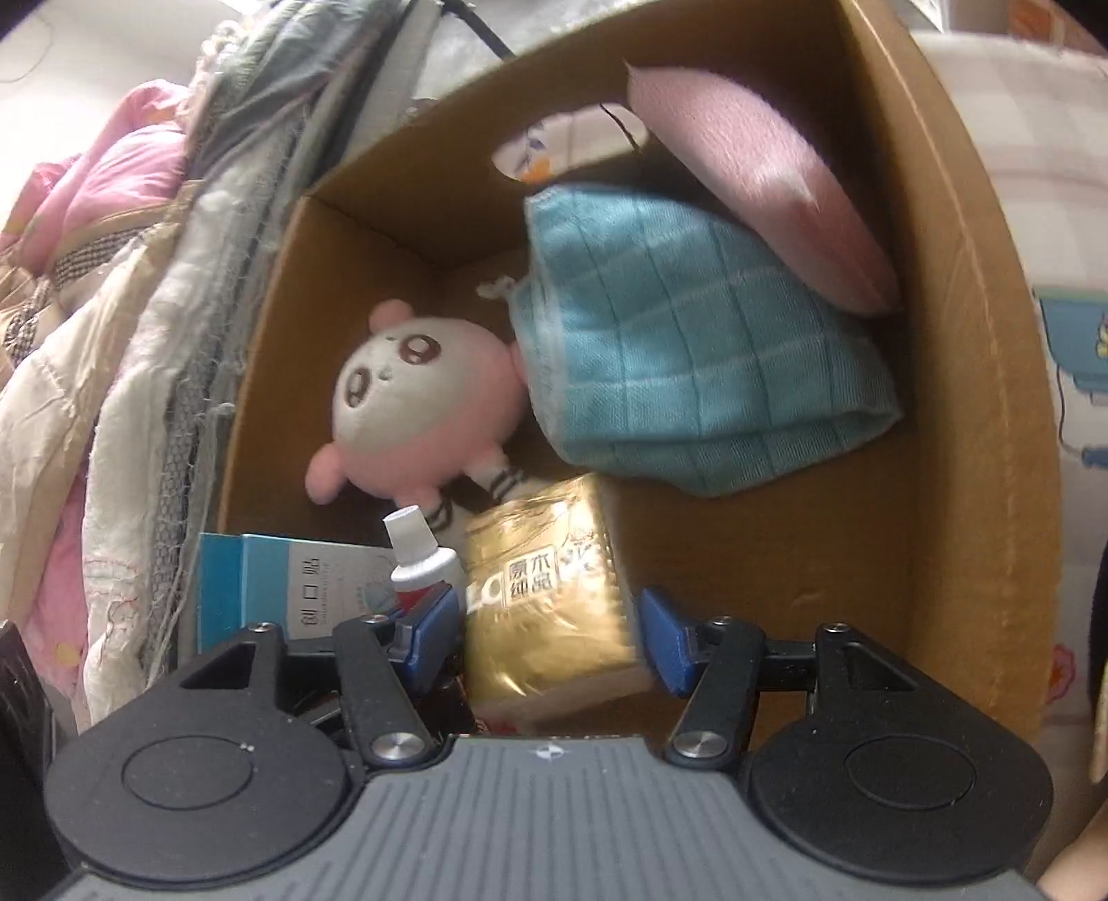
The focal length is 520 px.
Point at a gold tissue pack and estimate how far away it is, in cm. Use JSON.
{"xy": [552, 646], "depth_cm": 11.4}
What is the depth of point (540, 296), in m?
0.227
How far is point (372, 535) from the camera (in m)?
0.255
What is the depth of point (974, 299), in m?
0.064
